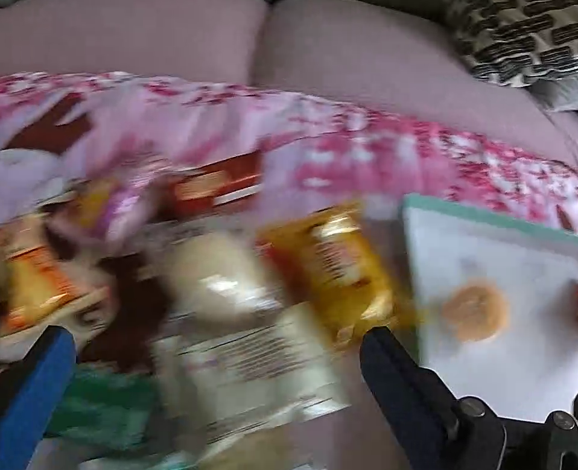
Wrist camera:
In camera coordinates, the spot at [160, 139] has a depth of 309 millimetres.
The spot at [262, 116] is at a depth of 356 millimetres.
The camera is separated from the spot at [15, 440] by 58 millimetres.
